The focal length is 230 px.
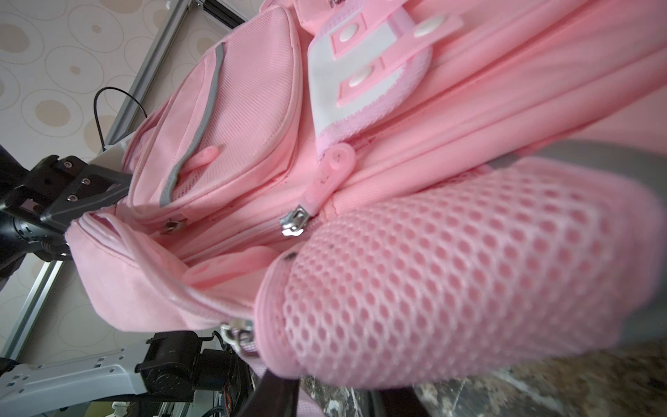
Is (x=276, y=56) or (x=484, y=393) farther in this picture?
(x=276, y=56)

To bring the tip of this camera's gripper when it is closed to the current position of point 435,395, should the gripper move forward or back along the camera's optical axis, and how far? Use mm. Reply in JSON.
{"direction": "forward", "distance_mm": 51}

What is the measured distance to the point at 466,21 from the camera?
9.1 centimetres

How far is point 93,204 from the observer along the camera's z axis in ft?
0.684

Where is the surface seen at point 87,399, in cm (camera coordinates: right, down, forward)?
(-36.2, 26.6, 34.6)

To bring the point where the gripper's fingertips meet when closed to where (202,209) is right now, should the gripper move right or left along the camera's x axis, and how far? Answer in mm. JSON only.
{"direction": "left", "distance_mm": 85}

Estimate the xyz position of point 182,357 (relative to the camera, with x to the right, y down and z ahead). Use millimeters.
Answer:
(-247, 232, 385)

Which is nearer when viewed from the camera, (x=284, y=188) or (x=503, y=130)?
(x=503, y=130)

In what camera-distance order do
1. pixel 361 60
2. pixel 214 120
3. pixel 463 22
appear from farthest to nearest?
1. pixel 214 120
2. pixel 361 60
3. pixel 463 22

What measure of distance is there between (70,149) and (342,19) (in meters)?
0.787

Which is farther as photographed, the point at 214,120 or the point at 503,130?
the point at 214,120

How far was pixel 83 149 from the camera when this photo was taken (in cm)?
59.2

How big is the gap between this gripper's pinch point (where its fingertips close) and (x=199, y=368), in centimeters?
44.7

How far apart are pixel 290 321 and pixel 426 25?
11.4 centimetres

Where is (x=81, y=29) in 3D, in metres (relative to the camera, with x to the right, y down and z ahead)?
(-0.626, -0.413, 0.582)

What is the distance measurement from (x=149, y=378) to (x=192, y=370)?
2.27 inches

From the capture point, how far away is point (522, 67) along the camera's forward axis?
0.261ft

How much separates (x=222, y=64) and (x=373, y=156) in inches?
7.41

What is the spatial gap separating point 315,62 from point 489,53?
0.318 feet

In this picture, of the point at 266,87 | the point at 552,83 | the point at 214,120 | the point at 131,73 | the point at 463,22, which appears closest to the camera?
the point at 552,83

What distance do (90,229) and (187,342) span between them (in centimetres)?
34.4

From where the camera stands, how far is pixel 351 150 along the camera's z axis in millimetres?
98

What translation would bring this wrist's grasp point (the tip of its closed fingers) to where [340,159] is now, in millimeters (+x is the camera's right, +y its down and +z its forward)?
(3, -69, 3)

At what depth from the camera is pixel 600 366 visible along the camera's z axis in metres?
0.097

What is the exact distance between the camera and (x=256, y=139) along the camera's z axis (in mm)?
144

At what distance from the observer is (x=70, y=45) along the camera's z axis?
57.5cm

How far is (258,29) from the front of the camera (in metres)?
0.204
